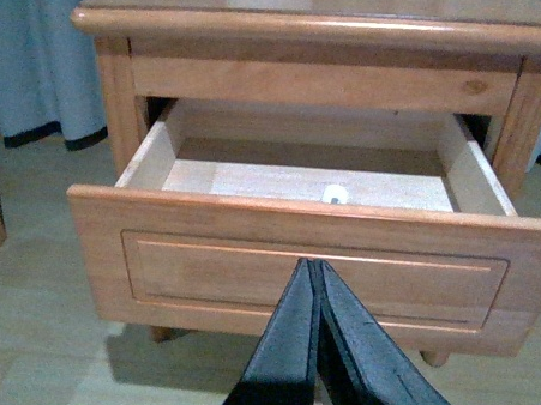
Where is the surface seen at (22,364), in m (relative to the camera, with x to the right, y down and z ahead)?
(-0.352, 0.230, 0.682)

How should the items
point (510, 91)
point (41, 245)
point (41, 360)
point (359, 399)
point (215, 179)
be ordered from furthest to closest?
point (41, 245) → point (41, 360) → point (215, 179) → point (510, 91) → point (359, 399)

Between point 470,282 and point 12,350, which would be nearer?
point 470,282

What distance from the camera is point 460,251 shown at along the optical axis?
35.6cm

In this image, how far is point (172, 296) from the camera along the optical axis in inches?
16.10

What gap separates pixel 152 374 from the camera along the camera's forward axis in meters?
0.678

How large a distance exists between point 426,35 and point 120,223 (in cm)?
30.5

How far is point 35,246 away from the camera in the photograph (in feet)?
2.933

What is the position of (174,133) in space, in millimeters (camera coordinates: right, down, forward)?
(-117, -84, 580)

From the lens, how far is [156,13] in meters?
0.423

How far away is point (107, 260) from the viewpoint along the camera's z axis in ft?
1.280

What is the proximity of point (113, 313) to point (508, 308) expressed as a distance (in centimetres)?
33.0

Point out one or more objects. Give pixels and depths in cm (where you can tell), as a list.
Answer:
- drawer [194,266]: 38.5 cm
- medicine bottle [335,195]

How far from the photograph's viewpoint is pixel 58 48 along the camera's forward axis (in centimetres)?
102.3

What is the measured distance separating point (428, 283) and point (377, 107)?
18.7 cm

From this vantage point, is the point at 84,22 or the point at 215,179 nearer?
the point at 84,22

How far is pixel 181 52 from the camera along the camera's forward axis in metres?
0.455

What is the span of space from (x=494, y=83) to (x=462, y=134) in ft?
0.292
